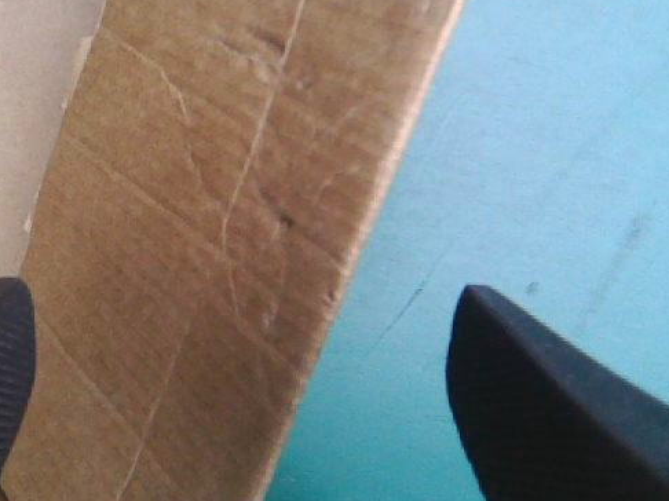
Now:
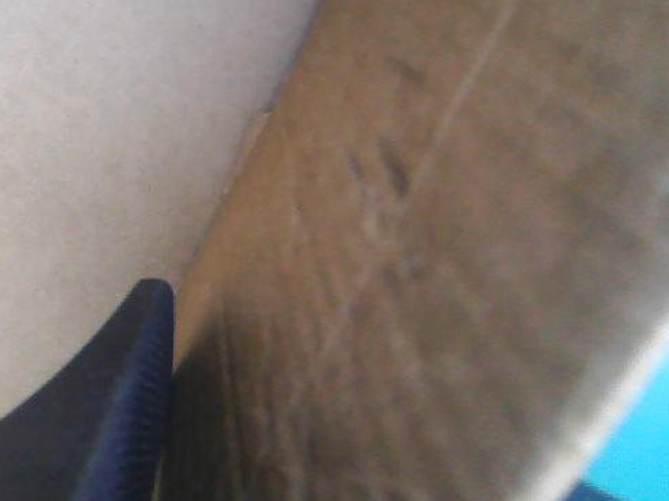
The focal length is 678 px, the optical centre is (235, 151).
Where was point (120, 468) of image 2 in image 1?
on the gripper
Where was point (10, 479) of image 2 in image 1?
on the gripper
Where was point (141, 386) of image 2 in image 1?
on the gripper
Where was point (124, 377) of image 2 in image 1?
on the gripper
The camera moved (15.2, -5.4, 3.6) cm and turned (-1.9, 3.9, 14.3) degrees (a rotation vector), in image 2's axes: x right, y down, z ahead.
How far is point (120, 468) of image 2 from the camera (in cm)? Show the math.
In image 1: it moves with the camera, so can't triangulate
Depth ≈ 7.4 cm
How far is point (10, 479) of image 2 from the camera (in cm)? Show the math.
In image 1: it moves with the camera, so can't triangulate
Depth ≈ 6.3 cm
